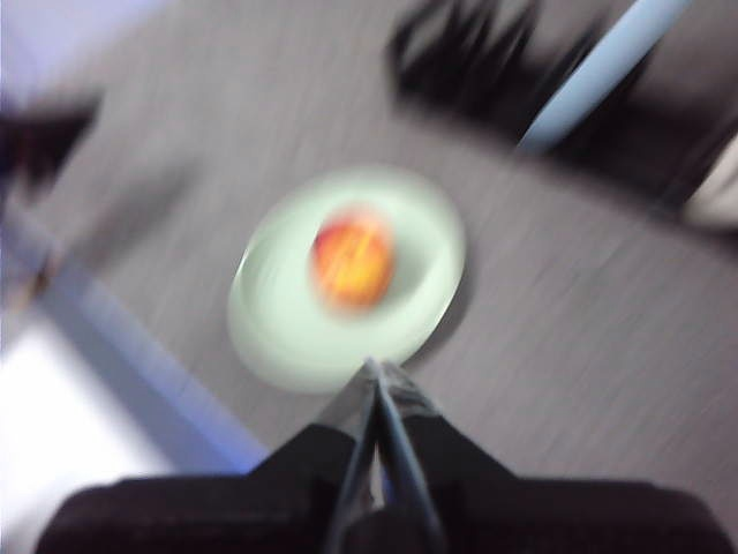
Could you tell me whether the apple would fit into a gap 6 inches wide? Yes or no?
Yes.
Depth estimate for the green plate, please. Use inches. Answer in a sentence.
The green plate appears at a camera distance of 17.8 inches.
The apple — depth, in inches? Answer in a sentence.
Seen from the camera, the apple lies at a depth of 15.8 inches.
